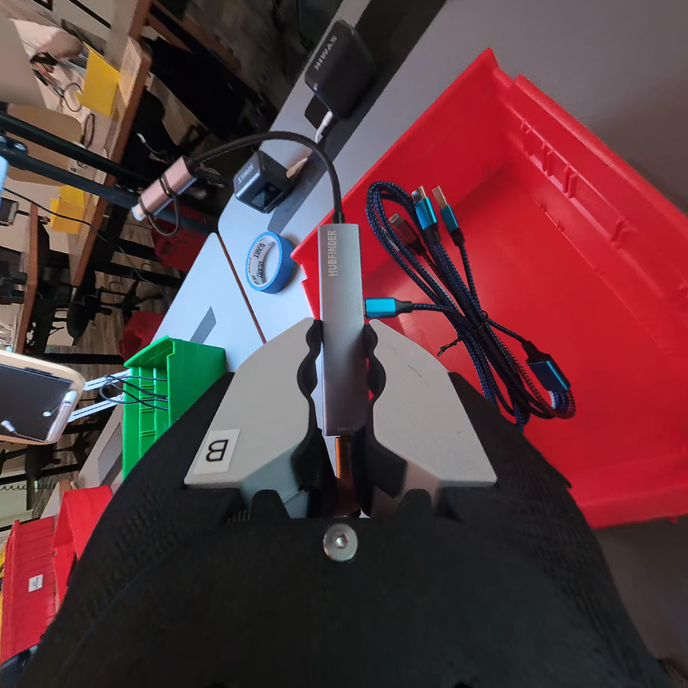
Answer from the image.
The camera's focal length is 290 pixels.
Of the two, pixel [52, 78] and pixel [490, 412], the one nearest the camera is pixel [490, 412].
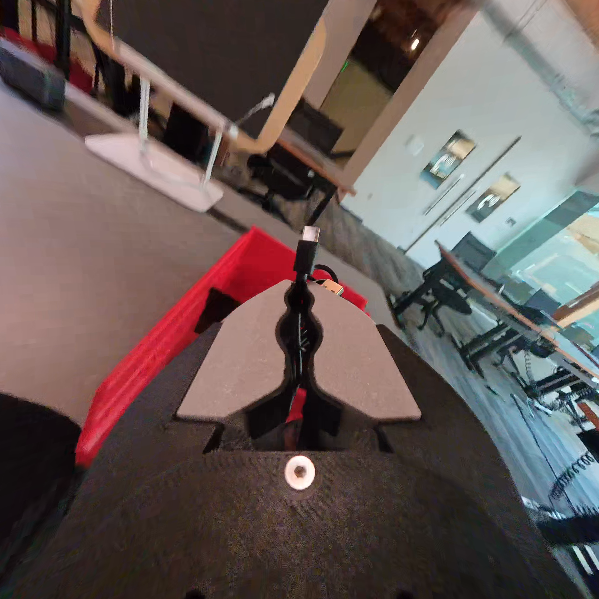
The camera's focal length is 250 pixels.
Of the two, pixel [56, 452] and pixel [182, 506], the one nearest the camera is pixel [182, 506].
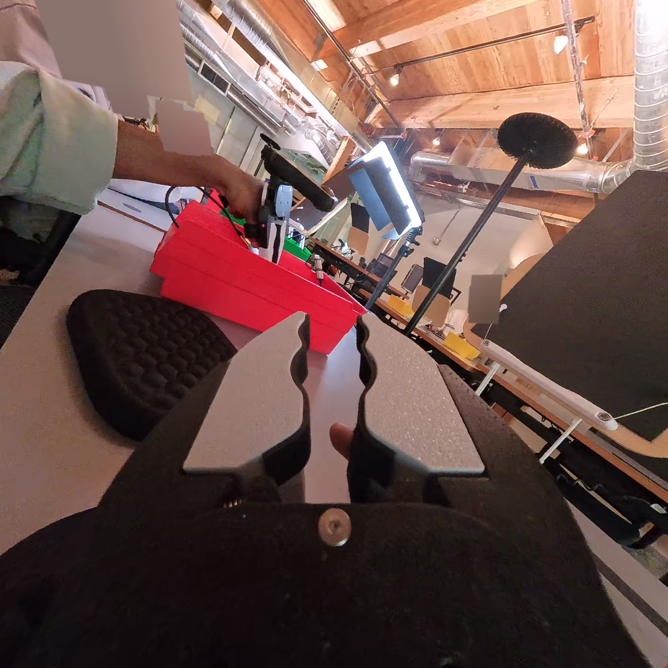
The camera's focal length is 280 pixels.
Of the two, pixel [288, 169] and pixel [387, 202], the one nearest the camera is pixel [288, 169].
